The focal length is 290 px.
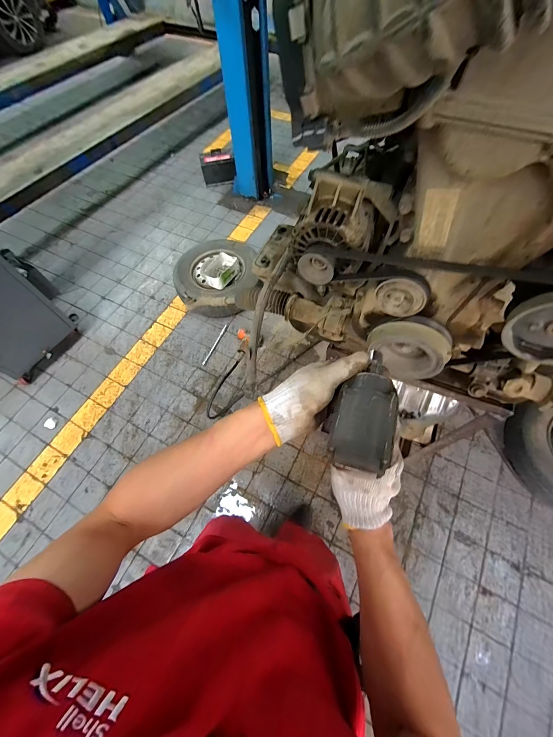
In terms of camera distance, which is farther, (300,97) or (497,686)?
(497,686)

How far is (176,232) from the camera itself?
7.838ft

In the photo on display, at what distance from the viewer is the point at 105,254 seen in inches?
89.15

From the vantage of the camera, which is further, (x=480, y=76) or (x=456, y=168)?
(x=456, y=168)

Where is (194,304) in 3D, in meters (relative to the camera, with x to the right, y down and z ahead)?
(-0.262, -0.204, 0.933)

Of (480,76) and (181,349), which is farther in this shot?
(181,349)

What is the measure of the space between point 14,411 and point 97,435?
56.5 centimetres

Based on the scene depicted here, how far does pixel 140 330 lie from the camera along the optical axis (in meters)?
1.930

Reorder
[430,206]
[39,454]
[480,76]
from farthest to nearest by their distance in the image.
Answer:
[39,454] > [430,206] > [480,76]

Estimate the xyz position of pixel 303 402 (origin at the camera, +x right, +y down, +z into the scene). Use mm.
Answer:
(32, 39, 339)

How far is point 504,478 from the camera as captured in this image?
1442mm

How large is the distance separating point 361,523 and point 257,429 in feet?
0.559

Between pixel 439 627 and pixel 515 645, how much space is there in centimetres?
29.2

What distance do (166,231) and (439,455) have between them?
99.10 inches

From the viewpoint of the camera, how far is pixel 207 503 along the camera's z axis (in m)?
1.408

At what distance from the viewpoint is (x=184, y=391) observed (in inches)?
68.00

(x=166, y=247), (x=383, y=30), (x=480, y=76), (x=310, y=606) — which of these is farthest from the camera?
(x=166, y=247)

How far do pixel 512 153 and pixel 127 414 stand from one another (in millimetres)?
1839

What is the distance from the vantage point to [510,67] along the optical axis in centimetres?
20.8

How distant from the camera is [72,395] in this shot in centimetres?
175.6

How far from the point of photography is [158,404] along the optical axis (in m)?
1.702

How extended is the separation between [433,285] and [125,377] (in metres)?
1.811

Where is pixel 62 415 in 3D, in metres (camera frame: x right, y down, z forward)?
(-1.245, 0.271, 1.690)
